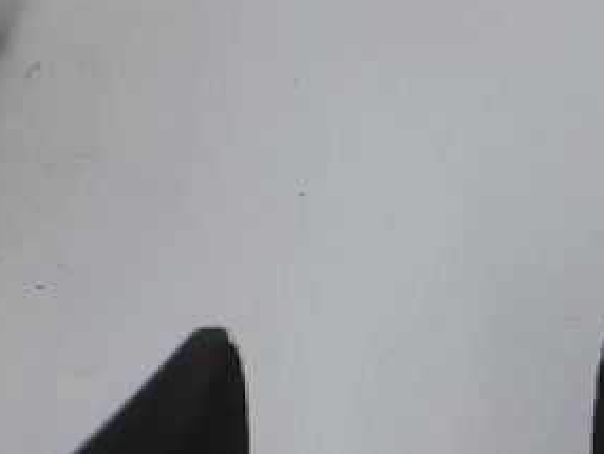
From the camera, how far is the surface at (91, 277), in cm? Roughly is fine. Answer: I'd estimate 39 cm.
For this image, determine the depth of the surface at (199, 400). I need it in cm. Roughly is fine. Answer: Estimated at 10 cm.
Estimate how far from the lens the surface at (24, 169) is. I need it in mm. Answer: The surface at (24, 169) sits about 418 mm away.
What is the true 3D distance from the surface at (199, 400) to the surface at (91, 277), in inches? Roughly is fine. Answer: Close to 12 in.
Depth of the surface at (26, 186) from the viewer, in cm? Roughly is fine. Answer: The camera is 41 cm from the surface at (26, 186).
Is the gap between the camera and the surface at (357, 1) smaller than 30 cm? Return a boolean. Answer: false
